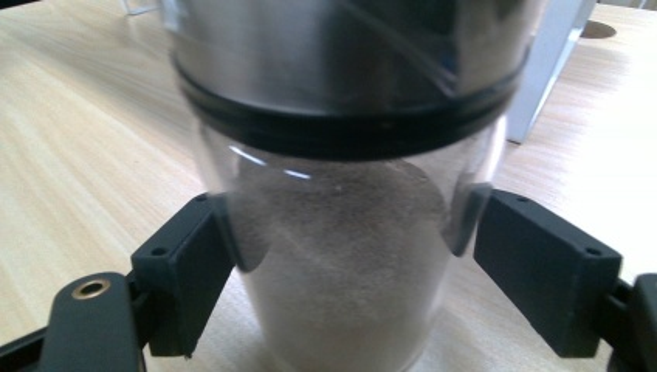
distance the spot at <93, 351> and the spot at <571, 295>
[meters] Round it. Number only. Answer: 0.09
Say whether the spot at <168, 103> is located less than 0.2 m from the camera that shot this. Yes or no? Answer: no
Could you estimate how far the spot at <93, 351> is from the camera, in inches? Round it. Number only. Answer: 2
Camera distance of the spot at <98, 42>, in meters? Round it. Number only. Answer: 0.33
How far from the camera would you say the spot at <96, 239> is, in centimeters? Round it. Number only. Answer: 15
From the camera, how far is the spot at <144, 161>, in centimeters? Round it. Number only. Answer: 19
